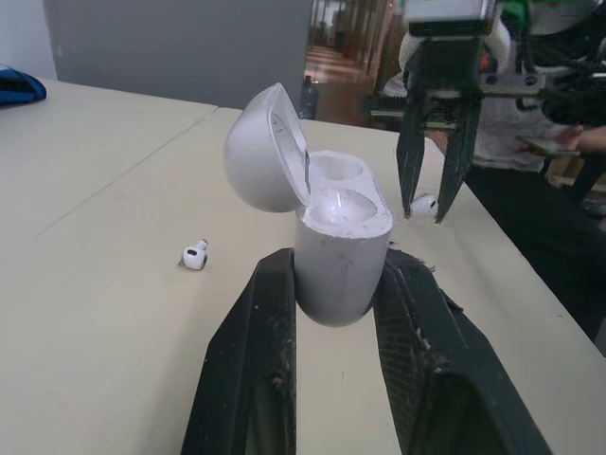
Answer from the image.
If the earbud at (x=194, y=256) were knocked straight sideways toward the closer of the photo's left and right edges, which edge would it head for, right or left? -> left
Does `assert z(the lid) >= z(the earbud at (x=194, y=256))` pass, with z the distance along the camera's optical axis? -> no
